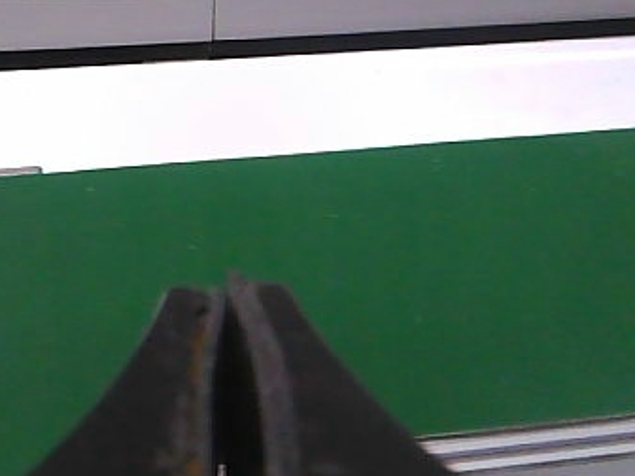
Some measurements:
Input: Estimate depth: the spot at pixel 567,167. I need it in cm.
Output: 43.2 centimetres
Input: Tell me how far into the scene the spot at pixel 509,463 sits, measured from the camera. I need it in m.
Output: 0.340 metres
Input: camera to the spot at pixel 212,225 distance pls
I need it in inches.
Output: 15.2 inches
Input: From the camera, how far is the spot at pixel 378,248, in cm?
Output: 38.6 centimetres
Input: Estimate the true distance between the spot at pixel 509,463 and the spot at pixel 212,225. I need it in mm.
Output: 144 millimetres
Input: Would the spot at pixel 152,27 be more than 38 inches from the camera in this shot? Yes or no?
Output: No
